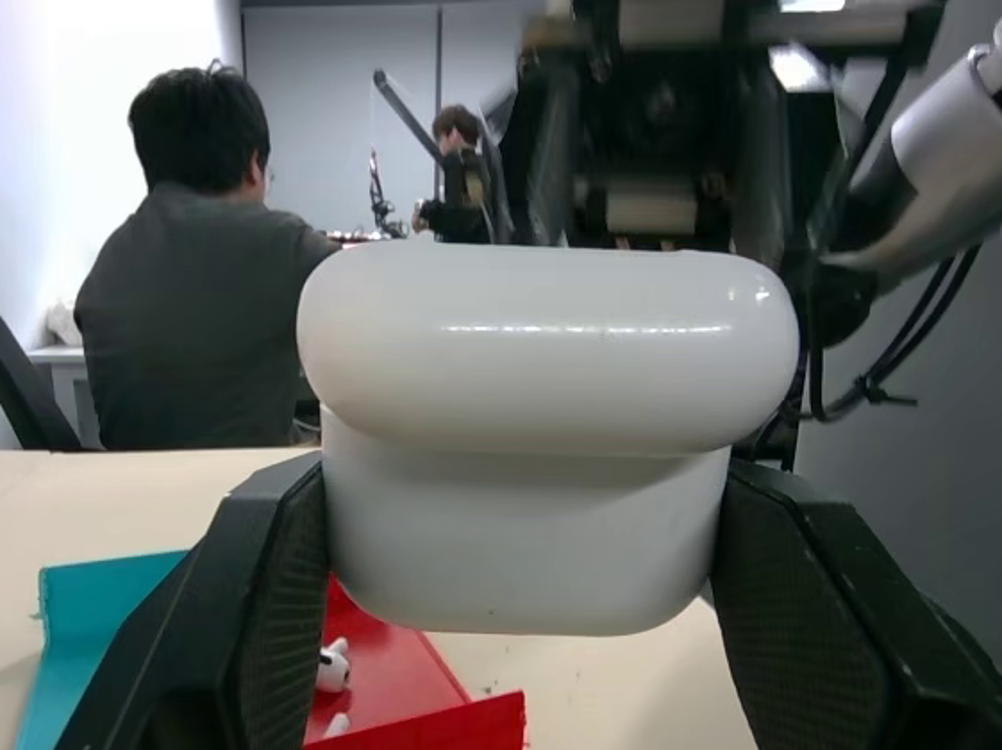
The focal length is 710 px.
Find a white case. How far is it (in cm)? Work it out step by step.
Position in the image: (551, 456)
Edge pixels: (324, 432), (727, 449)
Size in pixels = √((727 − 324)² + (449 − 432)²) = 403 px
Real size ≈ 4.8 cm
Distance = focal length × real size / size in pixels = 710 × 4.8 / 403 = 8.5 cm
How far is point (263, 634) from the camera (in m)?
0.066
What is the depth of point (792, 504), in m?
0.076
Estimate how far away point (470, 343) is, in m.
0.072
